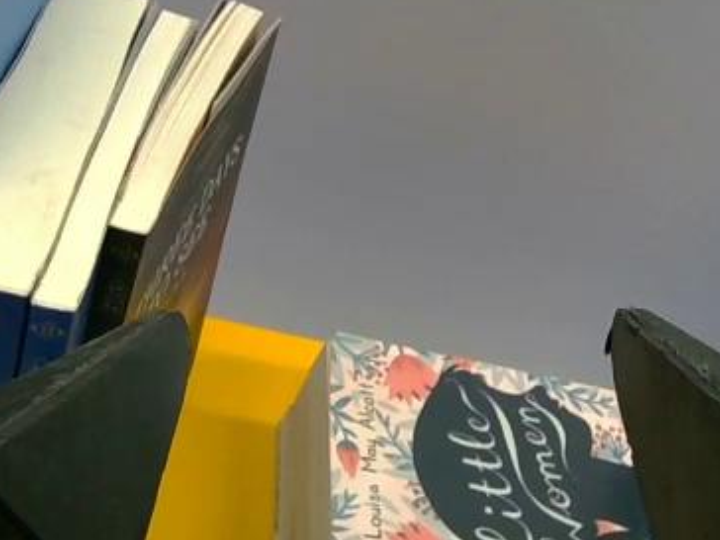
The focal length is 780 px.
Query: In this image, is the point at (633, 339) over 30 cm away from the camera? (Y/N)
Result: N
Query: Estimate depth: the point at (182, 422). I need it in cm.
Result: The point at (182, 422) is at a depth of 40.5 cm.
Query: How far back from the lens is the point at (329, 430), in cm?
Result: From where the picture was taken, the point at (329, 430) is about 34.3 cm away.
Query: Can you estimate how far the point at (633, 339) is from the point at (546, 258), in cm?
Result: Straight-line distance, the point at (546, 258) to the point at (633, 339): 59.2 cm.
